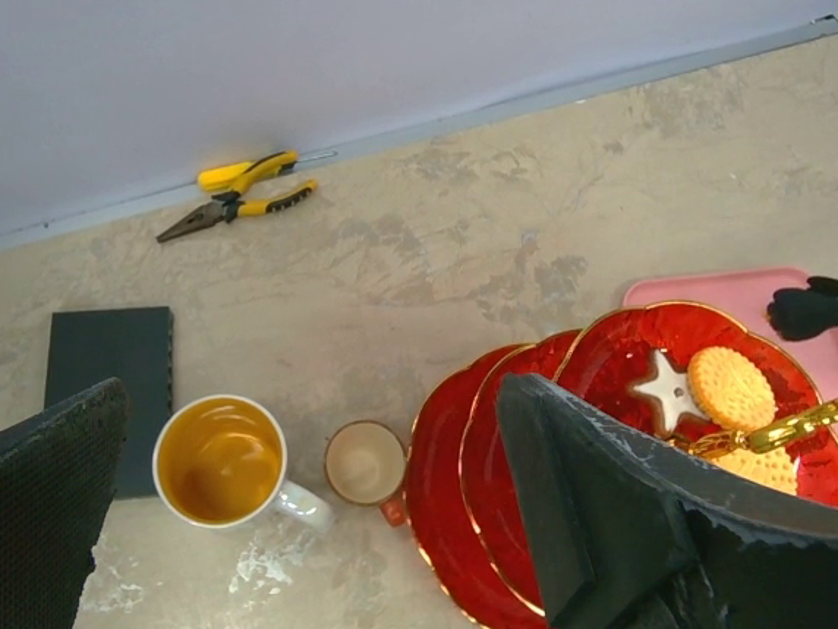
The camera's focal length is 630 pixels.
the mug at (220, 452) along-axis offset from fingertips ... 154mm
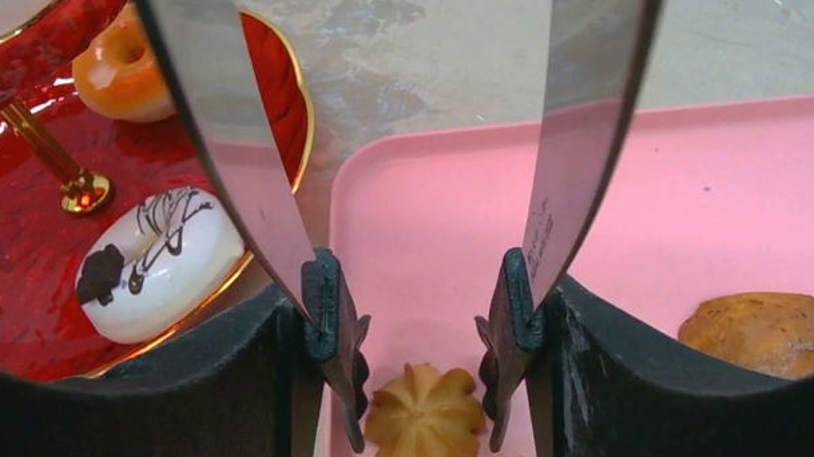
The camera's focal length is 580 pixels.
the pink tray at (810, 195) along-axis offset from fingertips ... 84mm
